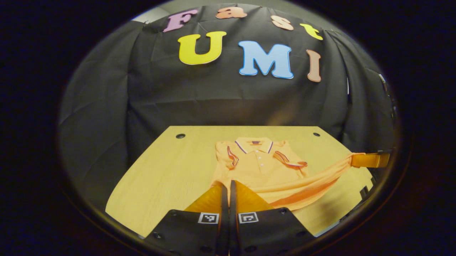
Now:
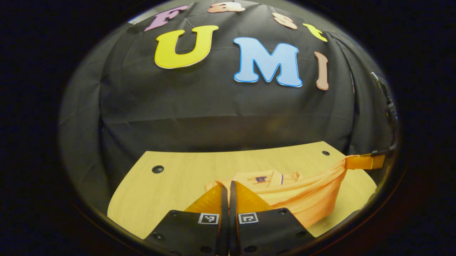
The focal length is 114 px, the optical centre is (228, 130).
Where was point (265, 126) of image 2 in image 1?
[263, 107]
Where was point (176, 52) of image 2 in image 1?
[196, 52]
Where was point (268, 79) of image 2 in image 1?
[264, 73]
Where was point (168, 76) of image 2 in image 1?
[190, 69]
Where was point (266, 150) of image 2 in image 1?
[263, 126]
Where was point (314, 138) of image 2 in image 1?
[308, 123]
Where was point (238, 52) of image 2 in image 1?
[242, 53]
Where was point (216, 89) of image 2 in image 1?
[226, 80]
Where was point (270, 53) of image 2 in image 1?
[267, 53]
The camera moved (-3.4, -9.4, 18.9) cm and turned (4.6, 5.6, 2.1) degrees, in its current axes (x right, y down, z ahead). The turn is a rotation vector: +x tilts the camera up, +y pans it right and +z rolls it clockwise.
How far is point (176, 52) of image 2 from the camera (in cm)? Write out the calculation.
Match in image 1: (196, 52)
Lens distortion: too large to triangulate
Depth by eye ≈ 38.2 cm
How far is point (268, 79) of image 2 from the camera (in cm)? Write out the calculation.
Match in image 1: (264, 73)
Lens distortion: too large to triangulate
Depth by eye ≈ 47.5 cm
